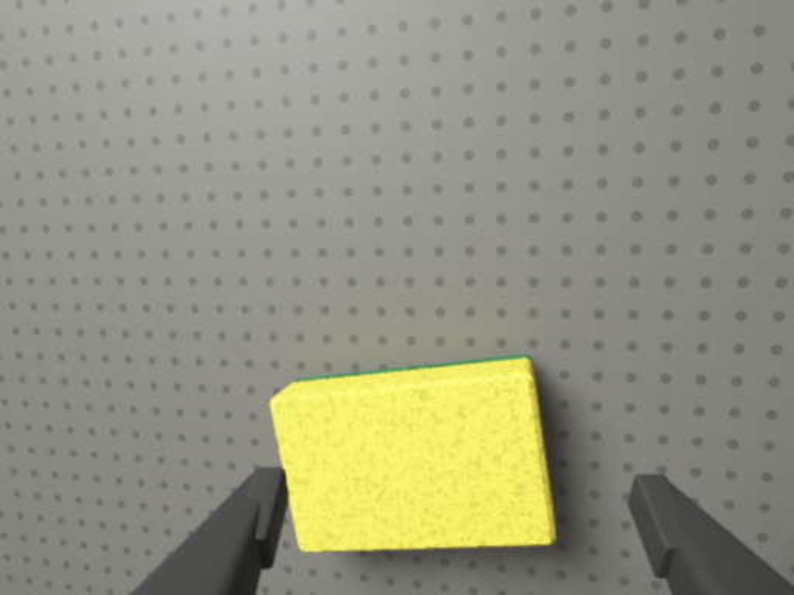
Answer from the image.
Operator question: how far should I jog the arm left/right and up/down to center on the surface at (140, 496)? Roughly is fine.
Adjust 152 mm left and 144 mm down.
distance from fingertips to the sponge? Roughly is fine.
Roughly 112 mm.
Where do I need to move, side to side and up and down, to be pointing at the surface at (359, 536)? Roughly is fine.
Go 32 mm left and 113 mm down.
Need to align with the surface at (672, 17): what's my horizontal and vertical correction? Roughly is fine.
The move is 85 mm right and 83 mm up.
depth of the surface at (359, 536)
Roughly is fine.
255 mm or so.
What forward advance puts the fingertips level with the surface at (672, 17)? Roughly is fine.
154 mm.
